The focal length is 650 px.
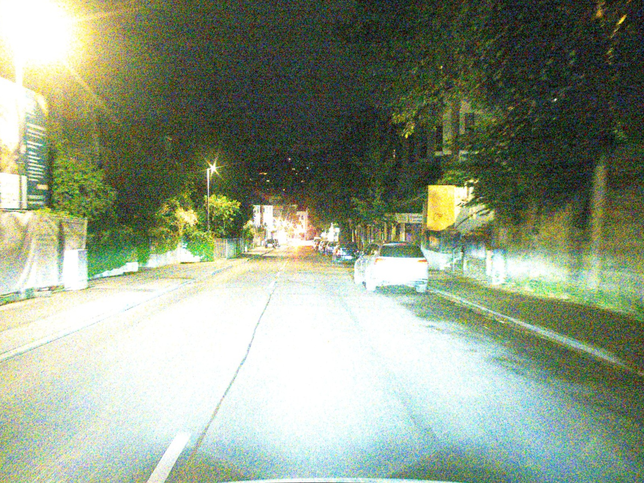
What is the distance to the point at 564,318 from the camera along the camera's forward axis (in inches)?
466

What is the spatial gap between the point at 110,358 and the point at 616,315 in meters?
8.90

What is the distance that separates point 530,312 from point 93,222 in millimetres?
15620

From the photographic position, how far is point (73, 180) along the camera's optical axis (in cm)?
2031

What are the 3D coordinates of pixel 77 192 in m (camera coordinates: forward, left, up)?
(20.33, 7.67, 1.45)

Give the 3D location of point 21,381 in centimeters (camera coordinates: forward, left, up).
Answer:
(723, 335, -149)

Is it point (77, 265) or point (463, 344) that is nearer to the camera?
point (463, 344)

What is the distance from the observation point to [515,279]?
1899 cm

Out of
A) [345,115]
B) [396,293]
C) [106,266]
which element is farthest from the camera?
[345,115]

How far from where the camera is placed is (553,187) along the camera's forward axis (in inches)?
603

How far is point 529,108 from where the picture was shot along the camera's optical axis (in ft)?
52.6

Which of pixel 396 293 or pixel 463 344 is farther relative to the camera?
pixel 396 293

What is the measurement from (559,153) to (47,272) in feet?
41.9

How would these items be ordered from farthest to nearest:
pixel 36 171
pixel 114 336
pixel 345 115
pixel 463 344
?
pixel 345 115 → pixel 36 171 → pixel 114 336 → pixel 463 344

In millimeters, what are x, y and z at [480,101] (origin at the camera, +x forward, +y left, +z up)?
(18700, -4567, 3833)

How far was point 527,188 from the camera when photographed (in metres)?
15.9

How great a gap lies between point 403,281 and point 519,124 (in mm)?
5435

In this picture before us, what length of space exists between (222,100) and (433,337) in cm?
4517

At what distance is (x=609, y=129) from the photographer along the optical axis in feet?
44.3

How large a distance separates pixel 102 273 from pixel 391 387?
19.3 metres

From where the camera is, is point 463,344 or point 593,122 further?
point 593,122

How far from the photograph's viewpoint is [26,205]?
16448mm

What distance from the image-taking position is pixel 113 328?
1147cm
